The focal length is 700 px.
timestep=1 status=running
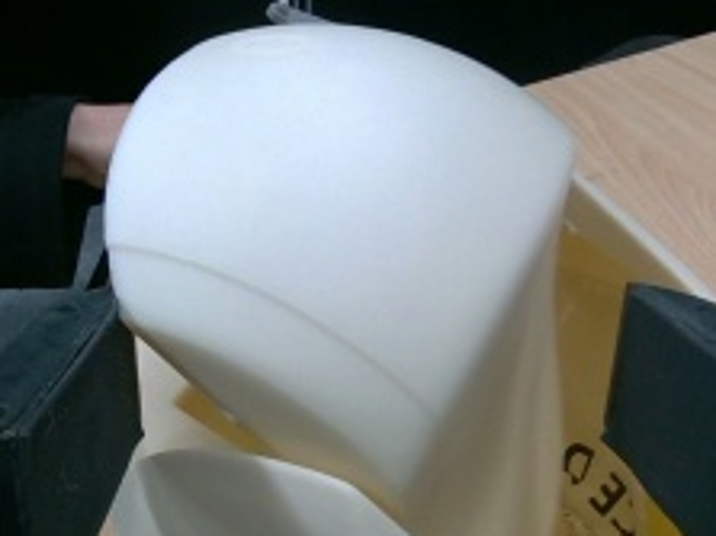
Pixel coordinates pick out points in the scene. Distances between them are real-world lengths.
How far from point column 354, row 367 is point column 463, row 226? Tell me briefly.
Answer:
Straight-line distance, point column 463, row 226 to point column 354, row 367: 0.028m.
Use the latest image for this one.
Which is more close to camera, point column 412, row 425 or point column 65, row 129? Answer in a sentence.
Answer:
Of point column 412, row 425 and point column 65, row 129, the lower depth value goes to point column 412, row 425.
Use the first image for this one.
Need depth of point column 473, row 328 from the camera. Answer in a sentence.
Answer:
The range from the camera to point column 473, row 328 is 0.103m.
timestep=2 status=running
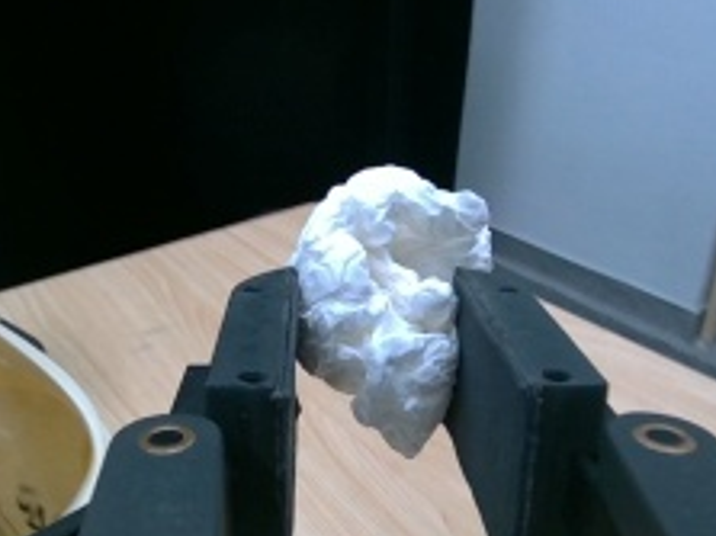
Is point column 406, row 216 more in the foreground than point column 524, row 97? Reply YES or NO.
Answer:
YES
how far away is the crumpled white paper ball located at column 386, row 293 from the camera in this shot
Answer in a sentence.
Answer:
The crumpled white paper ball located at column 386, row 293 sits 0.099m from the camera.
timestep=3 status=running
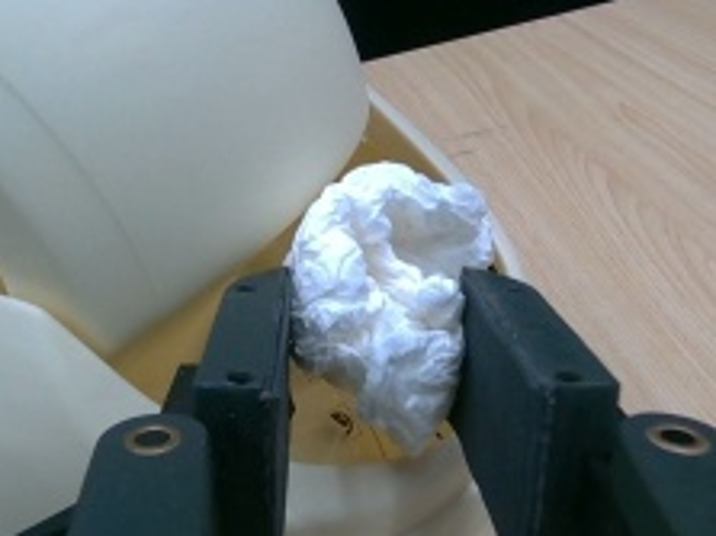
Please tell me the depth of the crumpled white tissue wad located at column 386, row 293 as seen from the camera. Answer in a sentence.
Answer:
Looking through the camera, the crumpled white tissue wad located at column 386, row 293 is about 0.093m away.
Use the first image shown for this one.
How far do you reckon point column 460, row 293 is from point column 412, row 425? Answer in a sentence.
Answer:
The segment joining point column 460, row 293 and point column 412, row 425 has a length of 0.021m.
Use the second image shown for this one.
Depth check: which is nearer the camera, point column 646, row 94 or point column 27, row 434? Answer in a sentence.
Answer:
Looking at point column 646, row 94 and point column 27, row 434, the camera sits closer to point column 27, row 434.
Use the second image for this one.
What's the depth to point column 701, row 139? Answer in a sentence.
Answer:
The distance between the lens and point column 701, row 139 is 1.472m.
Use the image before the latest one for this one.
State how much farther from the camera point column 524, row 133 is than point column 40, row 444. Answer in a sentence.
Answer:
Point column 524, row 133 sits deeper in the scene than point column 40, row 444, by 1.512m.
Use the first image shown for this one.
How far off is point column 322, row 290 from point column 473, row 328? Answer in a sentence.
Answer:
The segment joining point column 473, row 328 and point column 322, row 290 has a length of 0.023m.
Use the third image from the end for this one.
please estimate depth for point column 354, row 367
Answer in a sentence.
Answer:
Relative to the camera, point column 354, row 367 sits at a depth of 0.098m.
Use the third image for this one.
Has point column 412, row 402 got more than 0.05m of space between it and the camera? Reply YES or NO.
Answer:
YES
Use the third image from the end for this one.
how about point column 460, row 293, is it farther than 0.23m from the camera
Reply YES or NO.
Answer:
NO
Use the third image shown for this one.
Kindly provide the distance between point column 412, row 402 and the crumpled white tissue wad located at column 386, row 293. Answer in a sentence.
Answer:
The actual distance between point column 412, row 402 and the crumpled white tissue wad located at column 386, row 293 is close to 0.015m.
